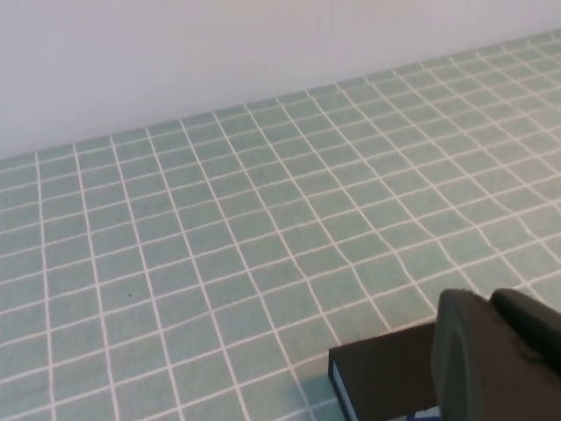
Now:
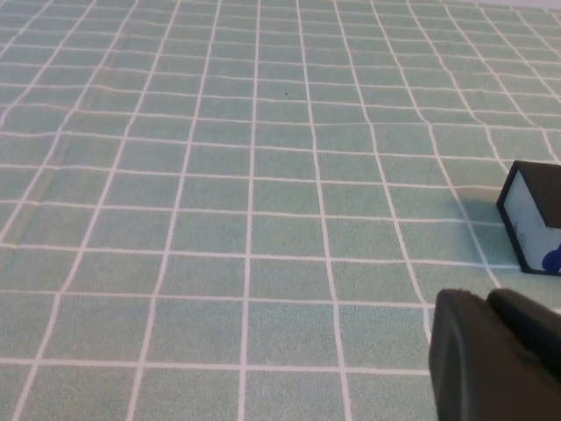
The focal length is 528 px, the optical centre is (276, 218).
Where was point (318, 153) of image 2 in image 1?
[173, 368]
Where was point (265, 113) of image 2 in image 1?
[115, 331]
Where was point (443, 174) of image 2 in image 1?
[282, 353]
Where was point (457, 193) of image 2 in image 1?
[296, 373]
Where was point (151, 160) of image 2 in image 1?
out of view
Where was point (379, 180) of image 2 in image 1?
[231, 383]
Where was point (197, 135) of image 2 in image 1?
[58, 392]
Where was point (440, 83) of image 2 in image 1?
[262, 228]
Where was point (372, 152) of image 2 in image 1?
[219, 347]
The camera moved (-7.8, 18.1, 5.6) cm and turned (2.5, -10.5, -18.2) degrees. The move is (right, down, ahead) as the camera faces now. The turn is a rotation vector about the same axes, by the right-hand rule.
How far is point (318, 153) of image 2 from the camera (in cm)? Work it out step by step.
Same point in image 1: (173, 368)
Lens distortion: small
Corrected for the turn = (173, 368) rotated by (-2.5, 10.5, 18.2) degrees = (224, 364)
Shift in y = 364 - 153 = 211 px
Pixels from centre = 364 - 218 = 146 px
Depth = (focal length × move down - pixels from centre × move ahead) / shift = (528 × 18.1 - 146 × 5.6) / 211 = (9556.8 - 817.6) / 211 = 8739.2 / 211 = 41.4 cm
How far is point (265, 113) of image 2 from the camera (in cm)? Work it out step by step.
Same point in image 1: (115, 331)
Lens distortion: small
Corrected for the turn = (115, 331) rotated by (-2.5, 10.5, 18.2) degrees = (184, 310)
Shift in y = 310 - 113 = 197 px
Pixels from centre = 310 - 218 = 92 px
Depth = (focal length × move down - pixels from centre × move ahead) / shift = (528 × 18.1 - 92 × 5.6) / 197 = (9556.8 - 515.2) / 197 = 9041.6 / 197 = 45.9 cm
